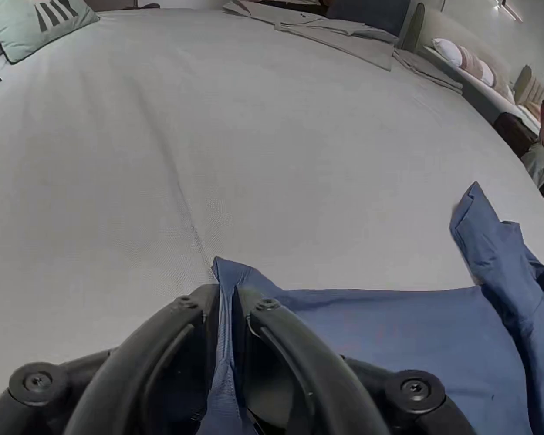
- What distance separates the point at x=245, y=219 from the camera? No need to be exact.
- Approximately 0.20m
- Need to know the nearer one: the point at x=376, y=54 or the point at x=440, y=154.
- The point at x=440, y=154
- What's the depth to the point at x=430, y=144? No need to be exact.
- Approximately 0.36m
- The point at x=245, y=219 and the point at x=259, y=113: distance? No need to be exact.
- Approximately 0.16m
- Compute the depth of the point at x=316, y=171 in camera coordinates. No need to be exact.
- Approximately 0.25m
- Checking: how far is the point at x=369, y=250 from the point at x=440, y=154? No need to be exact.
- Approximately 0.27m
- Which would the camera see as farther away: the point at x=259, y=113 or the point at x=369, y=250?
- The point at x=259, y=113
